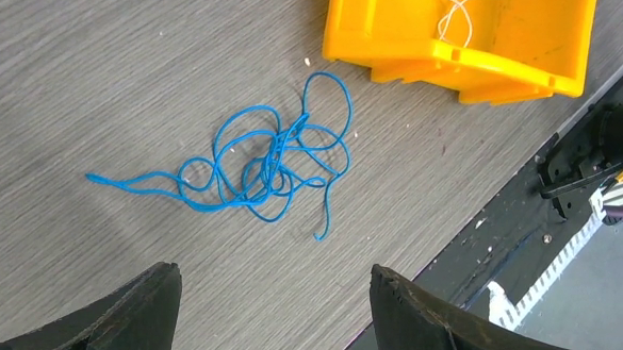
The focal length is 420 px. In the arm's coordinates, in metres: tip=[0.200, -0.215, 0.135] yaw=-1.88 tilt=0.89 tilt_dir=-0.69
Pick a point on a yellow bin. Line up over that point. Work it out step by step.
Yellow bin: pixel (527, 50)
Where the gripper would land: (193, 236)
Offset right in the image: about 0.245 m
Offset up in the image: about 0.135 m
Image right, in the arm's axes = (cos(yaw), sin(yaw)) = (cos(-1.88), sin(-1.88)) = (-0.304, -0.953)
Image up, in the arm's axes = (-sin(yaw), cos(yaw)) = (0.953, -0.304)
Move = offset right * image right + offset up * image up = 0.245 * (-0.304, -0.953) + 0.135 * (0.953, -0.304) = (0.054, -0.275) m
Goal = tip + move = (0.200, -0.215) + (0.054, -0.275) = (0.254, -0.490) m
Distance to move = sqrt(0.054^2 + (-0.275)^2) = 0.280 m
Lined up before the move (within 0.02 m)? 0.280 >= 0.02, so no
